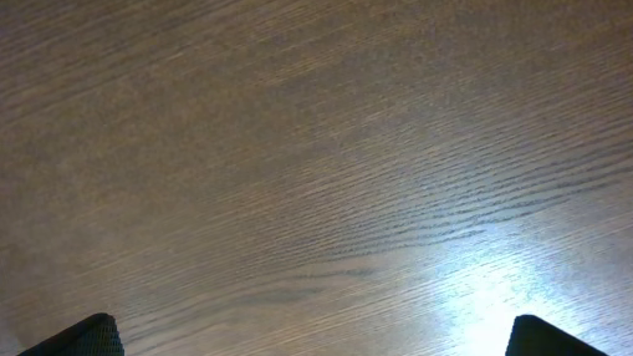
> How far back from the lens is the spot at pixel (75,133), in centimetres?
Approximately 24.1 centimetres.
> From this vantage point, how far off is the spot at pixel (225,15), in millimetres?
Depth: 229 millimetres.
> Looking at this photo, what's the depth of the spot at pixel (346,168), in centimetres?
Its depth is about 25.0 centimetres.
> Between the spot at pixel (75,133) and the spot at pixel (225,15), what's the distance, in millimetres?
It comes to 115 millimetres.
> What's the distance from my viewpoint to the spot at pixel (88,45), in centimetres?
Its depth is about 23.1 centimetres.
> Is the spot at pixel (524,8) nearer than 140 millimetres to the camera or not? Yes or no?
No.
